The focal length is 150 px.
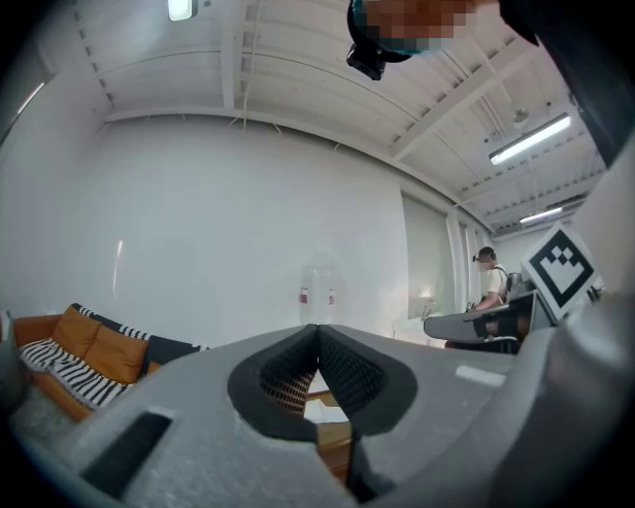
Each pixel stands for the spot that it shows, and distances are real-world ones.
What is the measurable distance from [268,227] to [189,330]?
1.01 metres

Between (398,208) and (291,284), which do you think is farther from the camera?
(398,208)

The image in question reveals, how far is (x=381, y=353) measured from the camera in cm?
7.0

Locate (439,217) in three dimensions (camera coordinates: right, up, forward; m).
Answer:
(2.518, 0.735, 2.687)

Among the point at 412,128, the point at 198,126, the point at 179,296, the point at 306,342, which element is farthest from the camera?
the point at 412,128

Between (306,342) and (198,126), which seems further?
(198,126)

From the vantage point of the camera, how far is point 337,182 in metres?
1.56

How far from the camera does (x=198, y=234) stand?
1023 mm

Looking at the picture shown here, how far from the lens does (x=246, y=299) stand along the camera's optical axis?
1.07 metres

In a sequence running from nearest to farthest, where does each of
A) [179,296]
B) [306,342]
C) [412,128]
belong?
1. [306,342]
2. [179,296]
3. [412,128]

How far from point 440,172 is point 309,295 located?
2.97 m

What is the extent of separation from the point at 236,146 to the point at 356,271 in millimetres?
1696

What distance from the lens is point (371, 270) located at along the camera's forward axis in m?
1.51

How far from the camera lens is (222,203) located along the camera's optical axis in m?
1.12

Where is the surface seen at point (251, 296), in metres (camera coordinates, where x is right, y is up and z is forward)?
(-0.493, -0.316, 1.086)

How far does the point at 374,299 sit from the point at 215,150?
2.13m

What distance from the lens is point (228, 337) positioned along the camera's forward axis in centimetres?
97.4

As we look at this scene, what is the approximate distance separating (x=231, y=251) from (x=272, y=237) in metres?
0.34

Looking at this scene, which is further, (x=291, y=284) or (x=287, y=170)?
(x=287, y=170)

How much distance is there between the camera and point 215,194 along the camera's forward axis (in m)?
1.12

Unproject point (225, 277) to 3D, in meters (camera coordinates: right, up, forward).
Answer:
(-0.679, -0.177, 1.046)

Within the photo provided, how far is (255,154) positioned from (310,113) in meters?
0.80

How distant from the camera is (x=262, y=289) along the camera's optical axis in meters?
1.12
